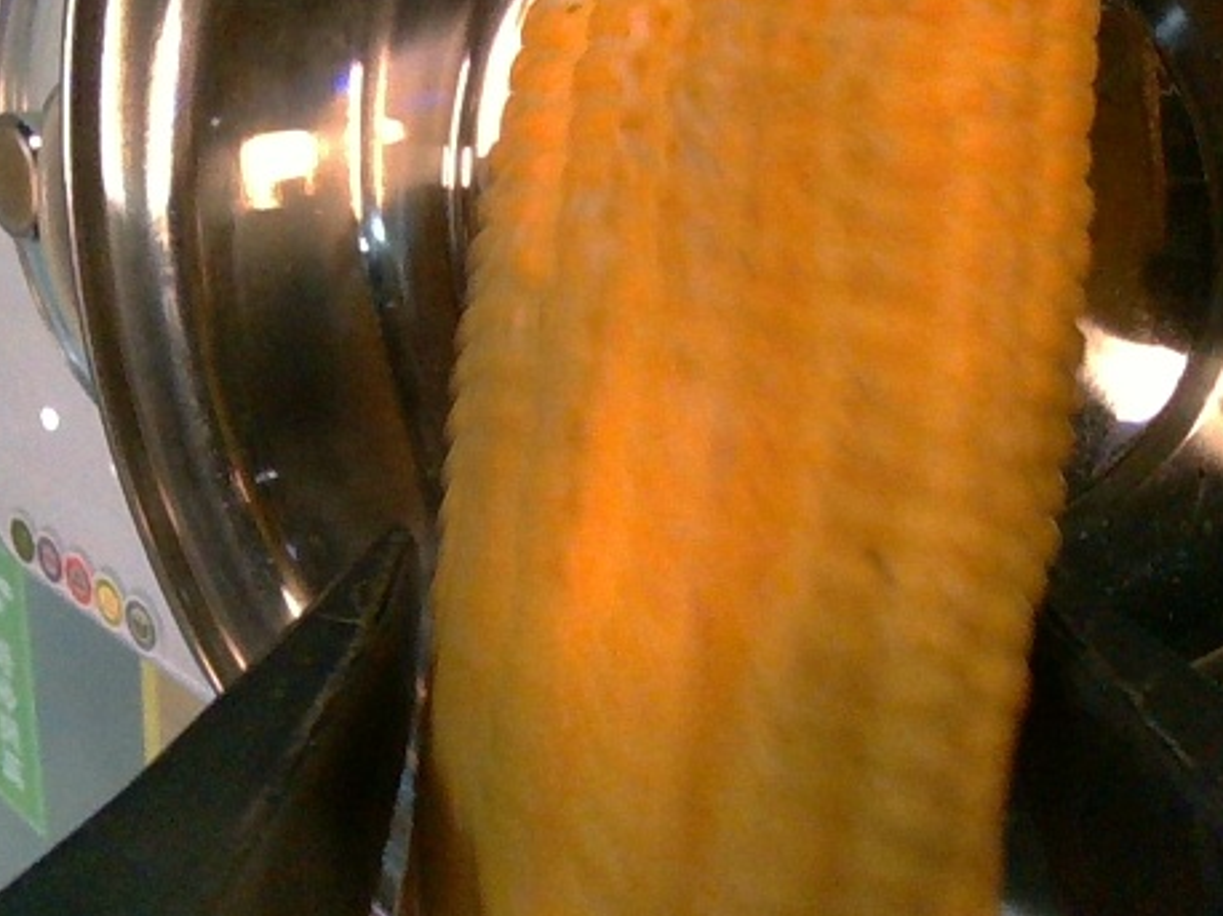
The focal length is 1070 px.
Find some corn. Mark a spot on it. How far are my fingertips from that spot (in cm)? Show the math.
Where the fingertips would meet: pixel (690, 569), depth: about 10.0 cm
Corn: pixel (781, 257), depth: about 7.1 cm
Forward = object depth - fingertip depth = 7.1 - 10.0 = -2.9 cm
Right of the fingertips: about 0.4 cm
Down from the fingertips: about -2.7 cm
Straight-line distance = sqrt(forward^2 + right^2 + down^2) = sqrt((-2.9)^2 + 0.4^2 + (-2.7)^2) = 4.0 cm
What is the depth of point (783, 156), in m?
0.071
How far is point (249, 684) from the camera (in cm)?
7.4
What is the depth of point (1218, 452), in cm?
17.5
